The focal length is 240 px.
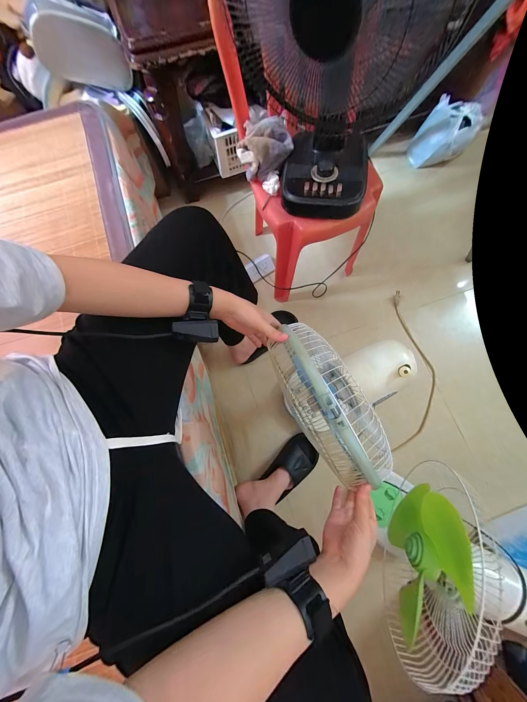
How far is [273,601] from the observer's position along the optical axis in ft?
0.908

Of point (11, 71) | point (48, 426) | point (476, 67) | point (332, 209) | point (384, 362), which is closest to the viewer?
point (48, 426)

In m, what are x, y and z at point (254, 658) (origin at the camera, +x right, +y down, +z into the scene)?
(-0.009, 0.304, 0.235)

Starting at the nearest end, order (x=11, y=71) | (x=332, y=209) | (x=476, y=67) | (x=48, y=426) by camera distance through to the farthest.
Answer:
(x=48, y=426)
(x=332, y=209)
(x=11, y=71)
(x=476, y=67)

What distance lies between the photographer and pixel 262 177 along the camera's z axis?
603 mm

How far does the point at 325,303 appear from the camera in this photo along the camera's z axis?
34.56 inches

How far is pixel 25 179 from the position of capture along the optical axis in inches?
23.13

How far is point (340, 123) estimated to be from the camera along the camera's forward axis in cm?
51.3

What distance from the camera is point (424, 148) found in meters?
0.923

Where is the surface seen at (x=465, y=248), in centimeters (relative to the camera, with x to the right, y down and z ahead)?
(78.1, -39.7, 92.3)

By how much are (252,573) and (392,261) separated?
983mm

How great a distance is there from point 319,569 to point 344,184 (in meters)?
0.697

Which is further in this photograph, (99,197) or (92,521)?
(99,197)

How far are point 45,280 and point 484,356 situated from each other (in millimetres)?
1091

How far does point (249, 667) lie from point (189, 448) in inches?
10.90

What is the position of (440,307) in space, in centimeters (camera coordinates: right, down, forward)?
(62.4, -15.4, 83.8)

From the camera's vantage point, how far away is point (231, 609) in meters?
0.268

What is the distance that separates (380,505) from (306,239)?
0.766 m

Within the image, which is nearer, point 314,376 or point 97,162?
point 314,376

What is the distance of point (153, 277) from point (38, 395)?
0.672 feet

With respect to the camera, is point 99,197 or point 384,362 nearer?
point 384,362

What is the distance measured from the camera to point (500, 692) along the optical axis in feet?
1.348

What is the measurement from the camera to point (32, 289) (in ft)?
0.809
